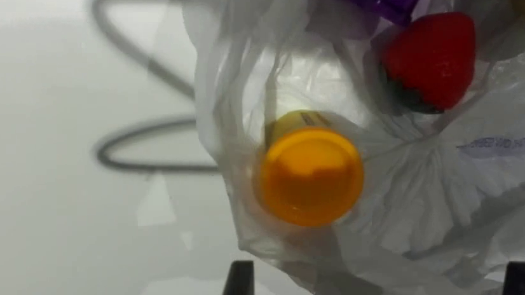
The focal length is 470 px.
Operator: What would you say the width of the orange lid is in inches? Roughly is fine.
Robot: ~2 inches
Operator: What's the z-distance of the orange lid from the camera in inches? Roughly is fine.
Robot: ~9 inches
